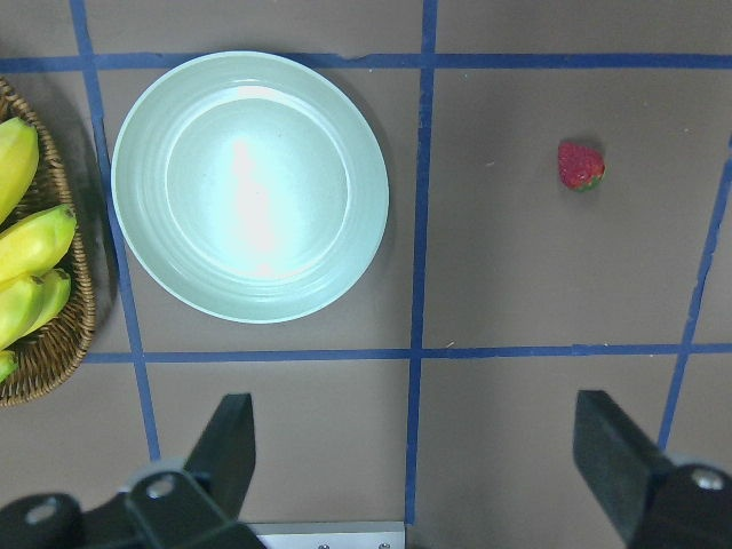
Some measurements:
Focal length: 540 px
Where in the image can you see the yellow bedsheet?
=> I don't see any yellow bedsheet in this image.
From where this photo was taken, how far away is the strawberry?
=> About 15.1in
